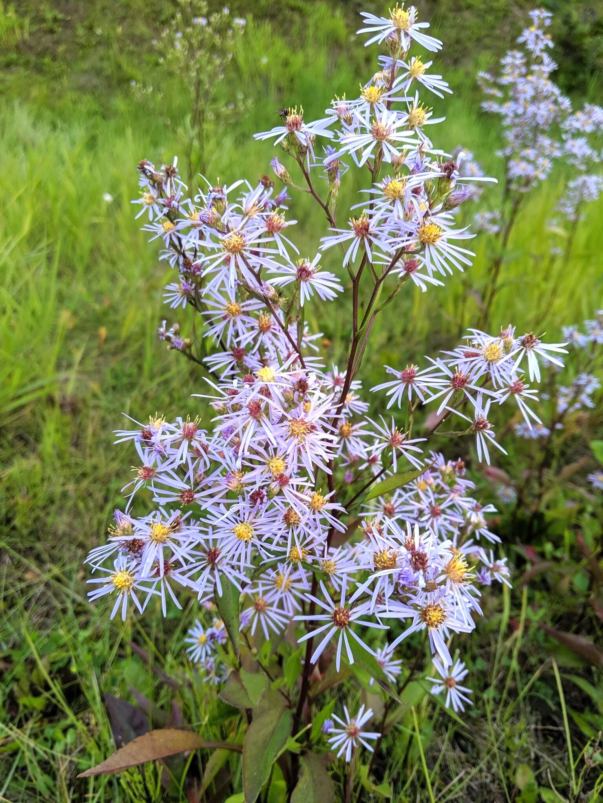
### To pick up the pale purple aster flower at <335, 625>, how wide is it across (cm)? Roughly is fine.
3 cm

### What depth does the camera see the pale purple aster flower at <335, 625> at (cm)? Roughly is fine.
24 cm

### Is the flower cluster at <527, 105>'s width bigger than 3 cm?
yes

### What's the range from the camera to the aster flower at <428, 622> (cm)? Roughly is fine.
22 cm

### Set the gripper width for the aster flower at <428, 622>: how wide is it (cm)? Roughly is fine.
3 cm

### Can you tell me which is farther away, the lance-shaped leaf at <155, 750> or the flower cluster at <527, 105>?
the flower cluster

